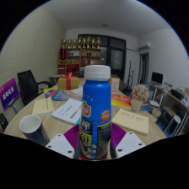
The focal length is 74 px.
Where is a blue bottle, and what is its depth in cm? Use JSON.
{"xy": [95, 110], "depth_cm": 8.8}
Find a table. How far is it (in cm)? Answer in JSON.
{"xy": [120, 131], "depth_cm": 9.8}
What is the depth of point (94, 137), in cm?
9.1
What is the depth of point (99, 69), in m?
0.09
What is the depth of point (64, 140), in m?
0.08
